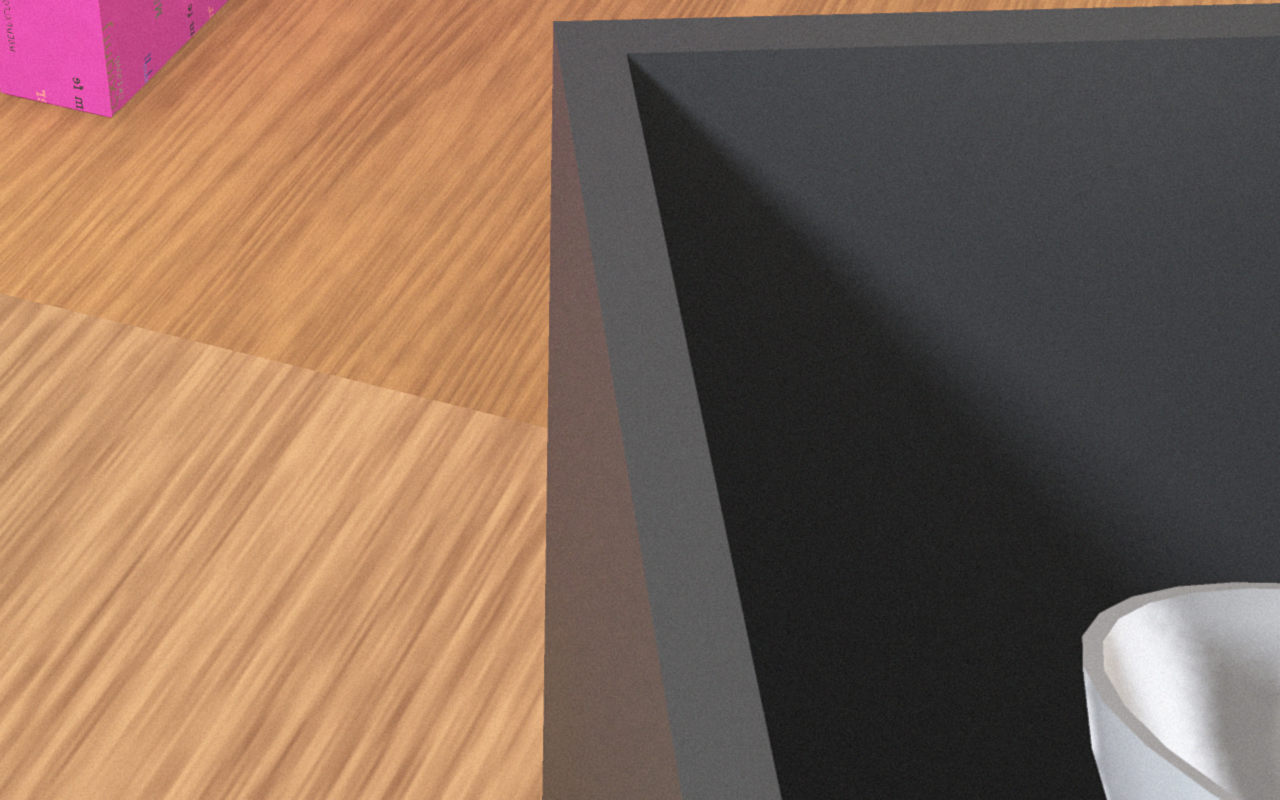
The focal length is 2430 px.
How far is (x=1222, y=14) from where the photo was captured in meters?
0.46

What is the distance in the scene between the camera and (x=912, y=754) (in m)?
0.56

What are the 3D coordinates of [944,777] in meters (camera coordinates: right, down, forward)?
(0.071, 0.088, 0.569)

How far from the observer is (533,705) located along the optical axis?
0.61 metres

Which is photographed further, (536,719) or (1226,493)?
(536,719)

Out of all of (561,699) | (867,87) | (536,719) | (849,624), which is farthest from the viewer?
(536,719)

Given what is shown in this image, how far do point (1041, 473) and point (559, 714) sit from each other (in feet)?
0.37

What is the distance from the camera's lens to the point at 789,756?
0.56m

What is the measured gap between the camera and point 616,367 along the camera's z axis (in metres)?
0.36

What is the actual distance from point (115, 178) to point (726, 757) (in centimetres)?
174.7

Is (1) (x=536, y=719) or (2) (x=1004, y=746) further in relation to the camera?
(1) (x=536, y=719)

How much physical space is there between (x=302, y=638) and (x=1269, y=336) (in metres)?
0.27

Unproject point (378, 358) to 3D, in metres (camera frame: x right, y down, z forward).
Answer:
(-0.194, -0.031, 1.803)

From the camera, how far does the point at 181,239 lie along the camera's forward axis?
6.282 feet

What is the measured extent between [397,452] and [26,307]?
134 mm

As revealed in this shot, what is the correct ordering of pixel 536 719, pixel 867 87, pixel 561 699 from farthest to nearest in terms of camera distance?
1. pixel 536 719
2. pixel 561 699
3. pixel 867 87

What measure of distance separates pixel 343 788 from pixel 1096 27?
0.27 metres

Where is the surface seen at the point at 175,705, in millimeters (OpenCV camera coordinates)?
(-117, 77, 610)

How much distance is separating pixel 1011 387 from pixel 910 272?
3.9cm

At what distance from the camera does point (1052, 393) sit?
0.50 m

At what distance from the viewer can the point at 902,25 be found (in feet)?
1.47

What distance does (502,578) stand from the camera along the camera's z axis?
0.65 metres

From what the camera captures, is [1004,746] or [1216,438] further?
[1004,746]
